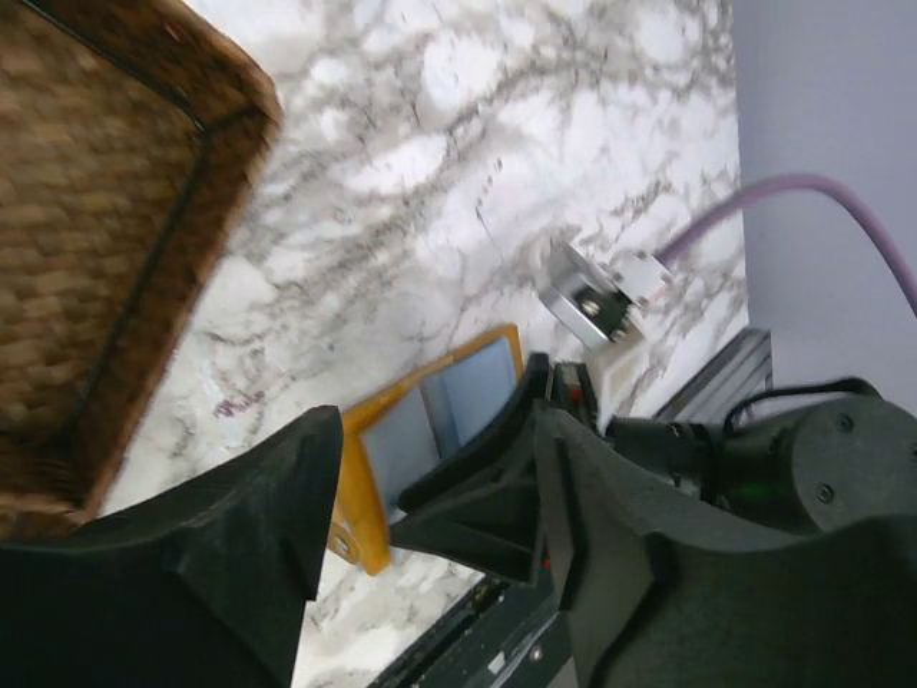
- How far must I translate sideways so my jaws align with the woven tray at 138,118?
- left: 12.6 centimetres
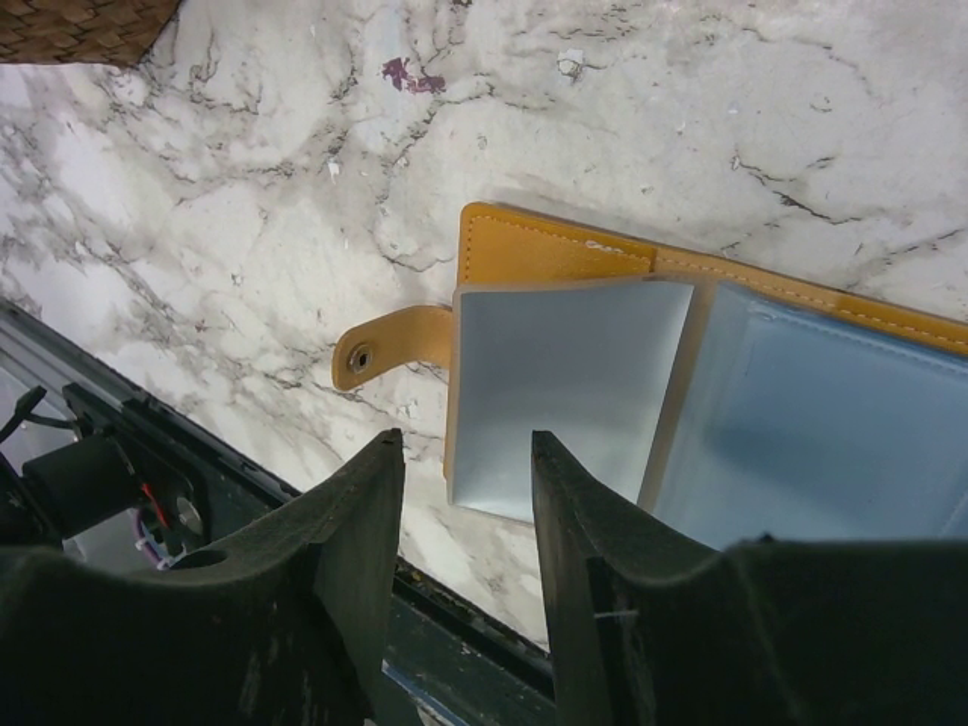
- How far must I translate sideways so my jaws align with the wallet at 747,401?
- right: 6.9 centimetres
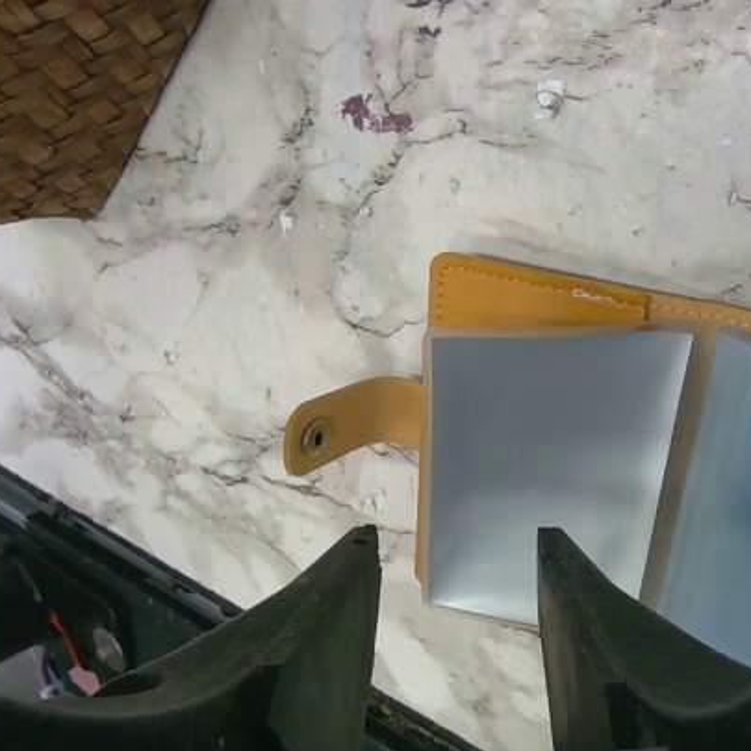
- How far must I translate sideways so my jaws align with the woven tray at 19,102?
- left: 12.7 centimetres
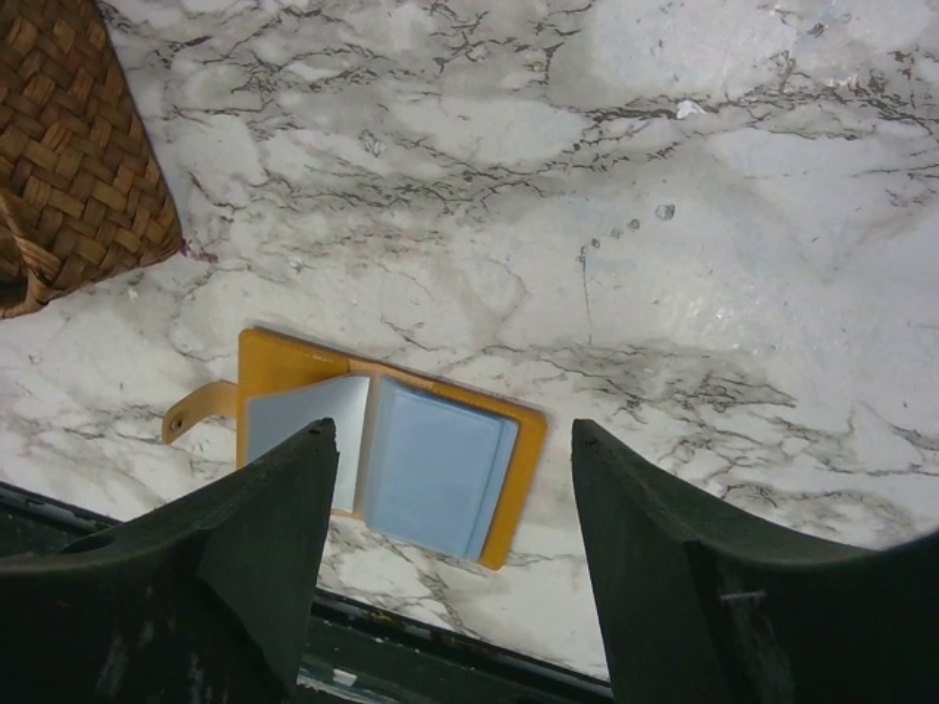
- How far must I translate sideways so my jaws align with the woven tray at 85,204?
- left: 15.0 centimetres
